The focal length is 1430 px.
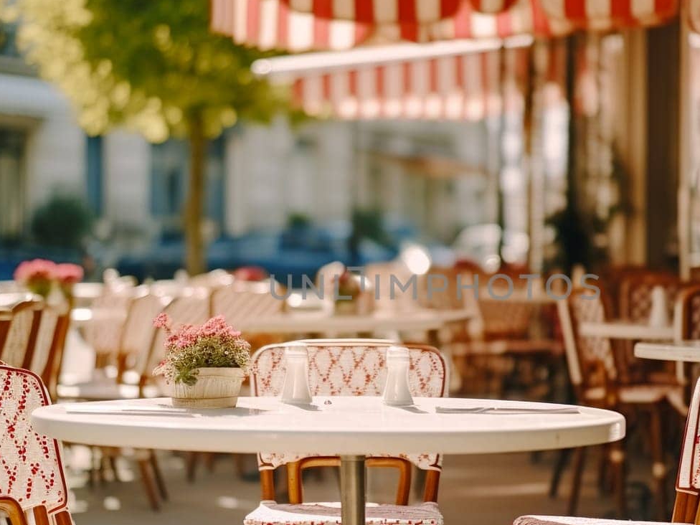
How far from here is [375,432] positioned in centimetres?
268

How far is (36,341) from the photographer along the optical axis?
200 inches

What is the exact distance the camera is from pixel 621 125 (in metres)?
11.9

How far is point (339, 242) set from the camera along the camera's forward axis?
25734mm

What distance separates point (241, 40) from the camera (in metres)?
8.41

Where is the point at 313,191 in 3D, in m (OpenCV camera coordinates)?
(-0.85, -1.63, 33.16)

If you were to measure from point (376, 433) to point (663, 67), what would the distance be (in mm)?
9304

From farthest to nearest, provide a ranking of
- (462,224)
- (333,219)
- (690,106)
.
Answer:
(462,224) → (333,219) → (690,106)

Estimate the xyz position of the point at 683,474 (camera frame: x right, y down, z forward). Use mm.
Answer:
(826, 526, 3496)

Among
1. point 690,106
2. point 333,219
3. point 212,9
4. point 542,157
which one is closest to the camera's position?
point 212,9

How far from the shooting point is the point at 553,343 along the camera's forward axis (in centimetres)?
961

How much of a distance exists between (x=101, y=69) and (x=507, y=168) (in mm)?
4159

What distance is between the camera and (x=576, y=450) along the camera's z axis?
6315 mm

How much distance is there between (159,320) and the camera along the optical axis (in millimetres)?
3551

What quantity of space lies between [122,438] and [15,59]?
22.4 meters

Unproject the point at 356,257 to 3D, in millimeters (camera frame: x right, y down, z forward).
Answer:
(77, -58, 17919)

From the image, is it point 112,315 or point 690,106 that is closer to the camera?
point 112,315

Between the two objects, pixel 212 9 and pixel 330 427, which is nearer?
pixel 330 427

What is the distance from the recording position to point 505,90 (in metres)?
12.6

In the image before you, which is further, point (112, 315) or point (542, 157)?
point (542, 157)

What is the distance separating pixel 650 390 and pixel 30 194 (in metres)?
19.8

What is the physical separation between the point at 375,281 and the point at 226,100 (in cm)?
358

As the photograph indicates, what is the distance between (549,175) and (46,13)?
18.7 feet
